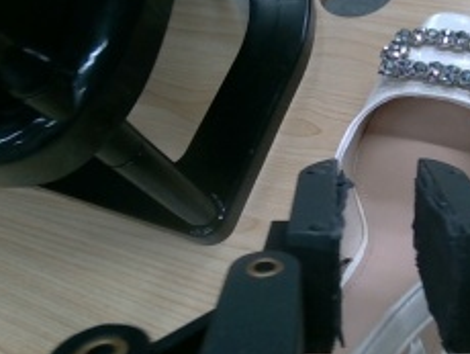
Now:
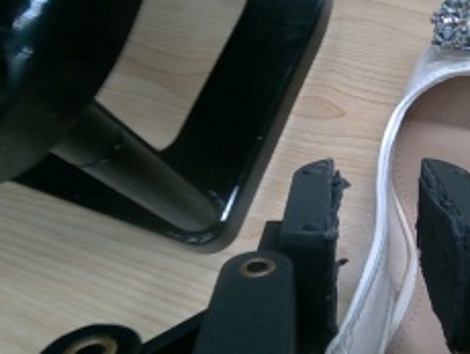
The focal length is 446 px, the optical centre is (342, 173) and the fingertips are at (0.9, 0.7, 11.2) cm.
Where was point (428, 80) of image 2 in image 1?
[374, 102]
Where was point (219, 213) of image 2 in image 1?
[218, 211]
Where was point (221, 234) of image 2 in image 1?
[219, 228]
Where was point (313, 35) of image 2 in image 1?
[296, 69]
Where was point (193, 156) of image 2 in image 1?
[197, 168]
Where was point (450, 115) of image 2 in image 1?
[397, 129]
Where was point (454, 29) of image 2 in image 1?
[395, 62]
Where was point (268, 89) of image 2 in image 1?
[258, 112]
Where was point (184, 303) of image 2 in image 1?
[191, 285]
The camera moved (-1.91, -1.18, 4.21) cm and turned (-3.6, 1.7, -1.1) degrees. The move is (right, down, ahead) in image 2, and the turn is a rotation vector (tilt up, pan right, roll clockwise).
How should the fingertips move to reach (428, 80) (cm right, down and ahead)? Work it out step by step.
Match in image 1: (374, 102)
Lens distortion: small
Without the rotation = (374, 102) rotated by (3.6, -1.7, 1.1) degrees = (363, 74)
Parallax in x = 363 − 428 = -65 px
Pixels from centre = 363 − 342 = 21 px
Depth = (focal length × move right − pixels from centre × move ahead) ÷ parallax = (446 × (-1.91) − 21 × 4.21) ÷ (-65) = (-851.86 − 88.41) ÷ (-65) = -940.27 ÷ (-65) = 14.5 cm
Right of the camera = (x − centre x) × depth ÷ focal length = (428 − 342) × 14.5 ÷ 446 = 2.8 cm
Down from the camera = (y − centre y) × depth ÷ focal length = (80 − 173) × 14.5 ÷ 446 = -3.0 cm
Offset = (right, down, depth) − fingertips = (2.8, -3.0, 14.5) − (0.9, 0.7, 11.2) = (1.9, -3.7, 3.3) cm
Between the fingers? no
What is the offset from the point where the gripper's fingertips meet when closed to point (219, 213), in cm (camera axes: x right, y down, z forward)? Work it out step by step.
Match in image 1: (218, 211)
Lens distortion: small
Without the rotation = (218, 211) rotated by (3.6, -1.7, 1.1) degrees = (204, 181)
Parallax in y = 181 − 213 = -32 px
Pixels from centre = 181 − 173 = 8 px
Depth = (focal length × move down − pixels from centre × move ahead) ÷ parallax = (446 × (-1.18) − 8 × 4.21) ÷ (-32) = (-526.28 − 33.68) ÷ (-32) = -559.96 ÷ (-32) = 17.5 cm
Right of the camera = (x − centre x) × depth ÷ focal length = (219 − 342) × 17.5 ÷ 446 = -4.8 cm
Down from the camera = (y − centre y) × depth ÷ focal length = (213 − 173) × 17.5 ÷ 446 = 1.6 cm
Offset = (right, down, depth) − fingertips = (-4.8, 1.6, 17.5) − (0.9, 0.7, 11.2) = (-5.7, 0.9, 6.3) cm
Between the fingers? no
